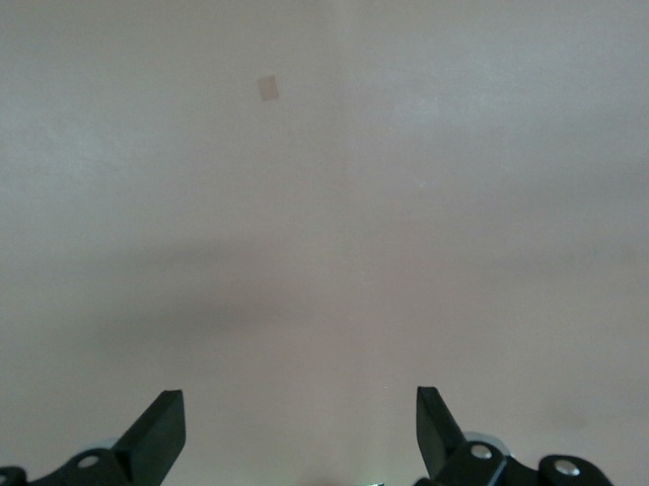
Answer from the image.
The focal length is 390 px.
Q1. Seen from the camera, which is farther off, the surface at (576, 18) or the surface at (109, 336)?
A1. The surface at (109, 336).

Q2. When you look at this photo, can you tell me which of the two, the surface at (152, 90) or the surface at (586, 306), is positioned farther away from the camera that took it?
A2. The surface at (586, 306).

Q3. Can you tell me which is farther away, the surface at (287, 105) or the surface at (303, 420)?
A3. The surface at (303, 420).

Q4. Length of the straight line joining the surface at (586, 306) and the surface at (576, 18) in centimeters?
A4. About 40.3 cm.

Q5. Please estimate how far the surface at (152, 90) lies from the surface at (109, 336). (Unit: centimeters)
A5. About 36.0 cm.

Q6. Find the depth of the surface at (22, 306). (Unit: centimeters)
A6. About 56.8 cm.

